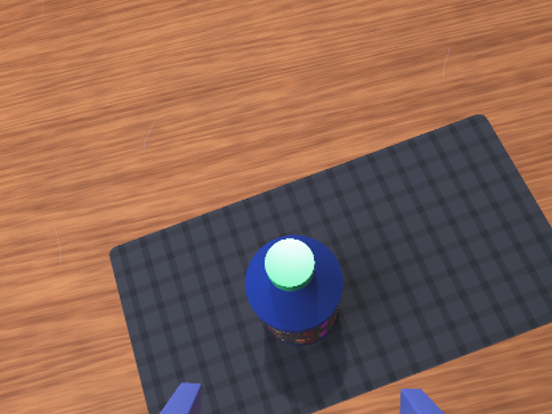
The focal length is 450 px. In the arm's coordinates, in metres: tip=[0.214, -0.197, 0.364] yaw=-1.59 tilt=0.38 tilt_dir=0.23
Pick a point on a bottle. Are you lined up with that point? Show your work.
Bottle: at (291, 276)
Going straight down, the gripper lands at: (311, 394)
Error right in the picture: about -0.010 m
Error up in the picture: about 0.070 m
Picture right, in the arm's axes = (cos(yaw), sin(yaw)) = (cos(-1.59), sin(-1.59)) = (-0.019, -1.000)
Picture up, in the arm's axes = (-sin(yaw), cos(yaw)) = (1.000, -0.019)
Move = error right * picture right + error up * picture up = -0.010 * (-0.019, -1.000) + 0.070 * (1.000, -0.019) = (0.070, 0.009) m
Target = tip + move = (0.214, -0.197) + (0.070, 0.009) = (0.284, -0.188) m
Distance to move = sqrt(0.070^2 + 0.009^2) = 0.071 m
Lined up (within 0.02 m)? 0.071 >= 0.02, so no
